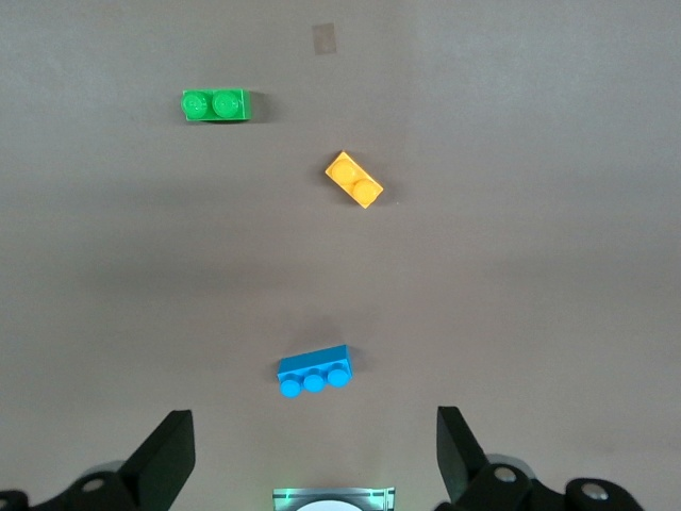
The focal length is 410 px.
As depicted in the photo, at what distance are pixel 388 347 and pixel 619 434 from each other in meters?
0.398

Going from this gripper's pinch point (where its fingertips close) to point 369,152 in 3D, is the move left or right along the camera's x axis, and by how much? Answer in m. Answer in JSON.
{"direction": "right", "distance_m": 0.041}

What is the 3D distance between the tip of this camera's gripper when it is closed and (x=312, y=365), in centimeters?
38.2

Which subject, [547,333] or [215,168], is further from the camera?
[547,333]

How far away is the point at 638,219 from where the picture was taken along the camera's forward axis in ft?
1.709

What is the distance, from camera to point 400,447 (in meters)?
0.631

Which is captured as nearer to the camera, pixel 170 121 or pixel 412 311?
pixel 170 121

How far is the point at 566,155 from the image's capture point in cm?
49.3

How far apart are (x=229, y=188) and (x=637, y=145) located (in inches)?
19.46

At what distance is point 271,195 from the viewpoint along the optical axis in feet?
1.644

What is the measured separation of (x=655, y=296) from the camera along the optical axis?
55.6 cm

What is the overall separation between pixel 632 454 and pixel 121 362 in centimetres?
78.6

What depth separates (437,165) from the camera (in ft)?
1.620

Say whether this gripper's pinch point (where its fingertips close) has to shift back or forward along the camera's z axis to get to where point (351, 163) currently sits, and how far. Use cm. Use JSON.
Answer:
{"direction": "forward", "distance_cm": 29.5}

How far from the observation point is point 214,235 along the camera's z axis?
0.516 meters

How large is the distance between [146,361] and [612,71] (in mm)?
689

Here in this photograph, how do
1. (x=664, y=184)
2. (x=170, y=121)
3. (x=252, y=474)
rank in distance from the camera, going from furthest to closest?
1. (x=252, y=474)
2. (x=664, y=184)
3. (x=170, y=121)

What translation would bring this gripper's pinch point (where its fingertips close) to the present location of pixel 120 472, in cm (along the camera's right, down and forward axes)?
(-5.2, -0.3, -5.0)

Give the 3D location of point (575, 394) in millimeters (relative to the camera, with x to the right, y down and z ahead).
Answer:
(343, 199, 606)

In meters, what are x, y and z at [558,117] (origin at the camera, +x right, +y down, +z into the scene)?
(0.250, -0.167, 0.478)

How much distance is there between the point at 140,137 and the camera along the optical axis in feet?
1.561

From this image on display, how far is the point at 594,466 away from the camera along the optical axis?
65.2 cm

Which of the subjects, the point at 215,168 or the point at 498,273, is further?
the point at 498,273

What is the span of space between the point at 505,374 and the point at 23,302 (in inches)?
26.21

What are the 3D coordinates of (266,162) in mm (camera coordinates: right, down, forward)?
(-91, -116, 488)

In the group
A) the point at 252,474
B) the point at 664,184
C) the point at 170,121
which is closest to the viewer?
the point at 170,121

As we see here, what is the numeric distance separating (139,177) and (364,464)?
52.3cm
